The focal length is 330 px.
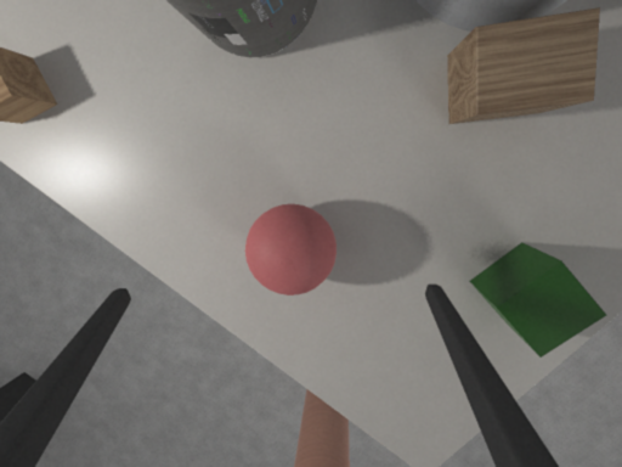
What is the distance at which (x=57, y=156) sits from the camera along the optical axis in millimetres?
214

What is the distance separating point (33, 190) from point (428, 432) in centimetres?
145.2

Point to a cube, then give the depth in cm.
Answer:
(22, 88), 18.6 cm

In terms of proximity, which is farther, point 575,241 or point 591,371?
point 591,371

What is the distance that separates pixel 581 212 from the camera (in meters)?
0.190

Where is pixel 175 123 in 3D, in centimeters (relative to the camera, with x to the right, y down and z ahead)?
(-8.4, -6.8, 20.2)

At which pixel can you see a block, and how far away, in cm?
(524, 67), 14.1 cm

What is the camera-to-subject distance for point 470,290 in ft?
0.678

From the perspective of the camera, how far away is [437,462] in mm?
237

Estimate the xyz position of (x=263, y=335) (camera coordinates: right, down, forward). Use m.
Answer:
(-0.034, 0.071, 0.228)

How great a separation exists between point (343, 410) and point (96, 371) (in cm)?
145.7

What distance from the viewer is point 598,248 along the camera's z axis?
19.4 centimetres

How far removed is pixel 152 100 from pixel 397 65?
0.483ft

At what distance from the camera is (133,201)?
0.216 metres

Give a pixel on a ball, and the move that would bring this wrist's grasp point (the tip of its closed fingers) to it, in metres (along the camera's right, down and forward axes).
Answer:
[290,249], offset (0.001, -0.012, 0.046)

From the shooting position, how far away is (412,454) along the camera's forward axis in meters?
0.238

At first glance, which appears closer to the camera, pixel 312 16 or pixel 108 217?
pixel 312 16

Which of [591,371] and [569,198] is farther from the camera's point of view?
[591,371]

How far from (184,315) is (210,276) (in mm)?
1109

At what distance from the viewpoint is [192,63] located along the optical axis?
0.633 feet
